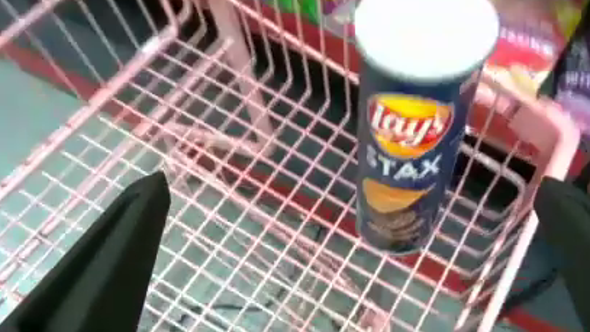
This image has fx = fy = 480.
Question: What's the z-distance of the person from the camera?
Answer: No person in this image.

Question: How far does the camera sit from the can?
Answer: Approx. 23.6 cm.

